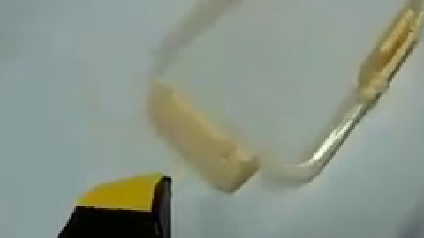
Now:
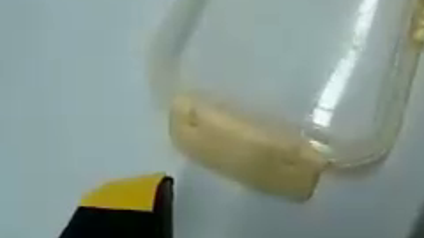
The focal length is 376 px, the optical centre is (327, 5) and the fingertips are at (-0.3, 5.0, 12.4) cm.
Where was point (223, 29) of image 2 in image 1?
[216, 45]
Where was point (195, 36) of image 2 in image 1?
[191, 45]
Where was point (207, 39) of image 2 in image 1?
[201, 49]
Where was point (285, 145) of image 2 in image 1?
[232, 142]
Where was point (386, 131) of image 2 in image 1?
[318, 158]
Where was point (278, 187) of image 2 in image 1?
[215, 173]
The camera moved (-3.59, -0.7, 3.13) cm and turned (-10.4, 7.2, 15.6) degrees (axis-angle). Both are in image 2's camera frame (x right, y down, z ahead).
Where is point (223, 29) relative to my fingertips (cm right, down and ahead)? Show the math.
In image 1: (216, 45)
Lens distortion: small
Without the rotation = (216, 45) rotated by (10.4, -7.2, -15.6) degrees = (171, 14)
Shift in x = 171 - 223 = -52 px
Pixels from centre = 171 - 327 = -156 px
Depth = (focal length * move right - pixels from centre * move ahead) / shift = (376 * (-3.59) - (-156) * 3.13) / (-52) = (-1349.84 - (-488.28)) / (-52) = -861.56 / (-52) = 16.6 cm
Right of the camera = (x - centre x) * depth / focal length = (223 - 327) * 16.6 / 376 = -4.6 cm
Down from the camera = (y - centre y) * depth / focal length = (29 - 5) * 16.6 / 376 = 1.1 cm
From the fingertips = (right, down, depth) - fingertips = (-4.6, 1.1, 16.6) - (-0.3, 5.0, 12.4) = (-4.3, -3.9, 4.2) cm
Would the fingertips close on that exact spot? no
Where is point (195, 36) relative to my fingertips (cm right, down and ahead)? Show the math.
In image 1: (191, 45)
Lens distortion: small
Without the rotation = (191, 45) rotated by (10.4, -7.2, -15.6) degrees = (145, 21)
Shift in x = 145 - 195 = -50 px
Pixels from centre = 145 - 327 = -182 px
Depth = (focal length * move right - pixels from centre * move ahead) / shift = (376 * (-3.59) - (-182) * 3.13) / (-50) = (-1349.84 - (-569.66)) / (-50) = -780.18 / (-50) = 15.6 cm
Right of the camera: about -5.7 cm
Down from the camera: about 1.3 cm
From the fingertips = (right, down, depth) - fingertips = (-5.7, 1.3, 15.6) - (-0.3, 5.0, 12.4) = (-5.4, -3.7, 3.2) cm
Would the fingertips close on that exact spot? no
